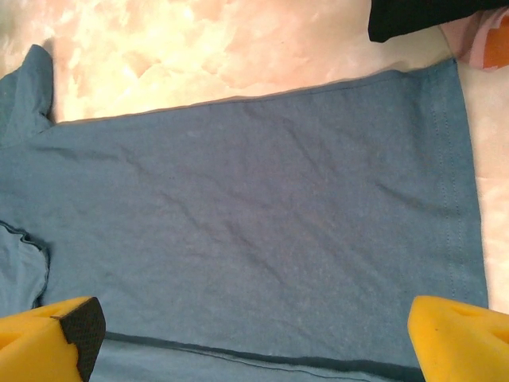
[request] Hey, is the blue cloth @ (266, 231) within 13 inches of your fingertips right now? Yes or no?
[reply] yes
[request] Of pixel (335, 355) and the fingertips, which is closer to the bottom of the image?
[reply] pixel (335, 355)
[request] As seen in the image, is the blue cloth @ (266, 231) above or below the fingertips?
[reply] above
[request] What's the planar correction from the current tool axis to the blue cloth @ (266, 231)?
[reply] right by 0.4 inches / down by 2.5 inches
